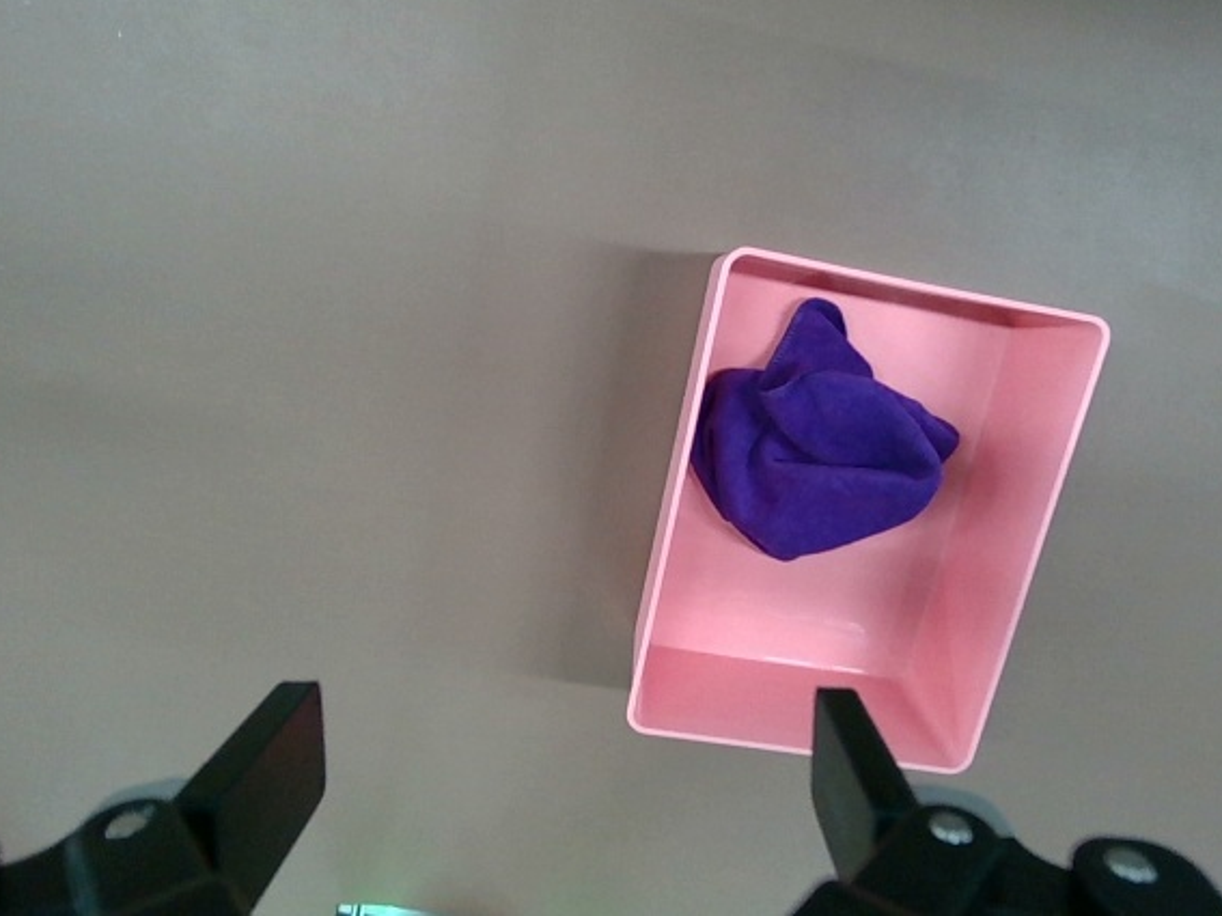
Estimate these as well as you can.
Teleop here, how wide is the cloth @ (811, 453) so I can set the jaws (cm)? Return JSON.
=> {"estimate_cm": 15.1}
